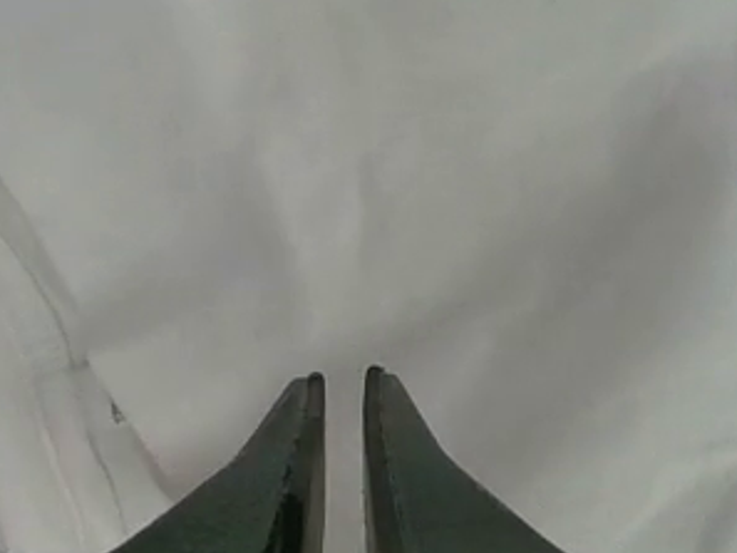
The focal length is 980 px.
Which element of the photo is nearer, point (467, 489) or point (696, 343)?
point (467, 489)

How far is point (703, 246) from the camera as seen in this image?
0.198 metres

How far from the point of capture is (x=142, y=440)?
207 millimetres

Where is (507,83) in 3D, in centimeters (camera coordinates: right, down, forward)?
(2.7, -3.8, 19.1)

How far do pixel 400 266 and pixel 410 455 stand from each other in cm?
9.2

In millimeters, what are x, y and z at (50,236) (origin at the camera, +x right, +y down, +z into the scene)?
(-65, -8, 198)

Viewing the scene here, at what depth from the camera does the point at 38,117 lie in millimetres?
194

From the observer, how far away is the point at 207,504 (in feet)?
0.309

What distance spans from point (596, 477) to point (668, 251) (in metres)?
0.050

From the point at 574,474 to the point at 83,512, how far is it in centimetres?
10.7

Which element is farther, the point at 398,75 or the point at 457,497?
the point at 398,75

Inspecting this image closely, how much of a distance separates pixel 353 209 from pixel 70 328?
6.4 cm

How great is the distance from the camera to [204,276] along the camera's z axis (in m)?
0.198

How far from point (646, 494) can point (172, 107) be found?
12.8 centimetres

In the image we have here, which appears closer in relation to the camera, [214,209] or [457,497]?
[457,497]

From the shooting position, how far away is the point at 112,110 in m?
0.193

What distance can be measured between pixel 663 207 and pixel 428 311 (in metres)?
0.052

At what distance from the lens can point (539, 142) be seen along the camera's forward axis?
0.194m

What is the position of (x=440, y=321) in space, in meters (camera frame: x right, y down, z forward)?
(0.015, 0.009, 0.200)

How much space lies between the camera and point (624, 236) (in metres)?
0.198

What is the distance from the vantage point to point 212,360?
20.2 cm
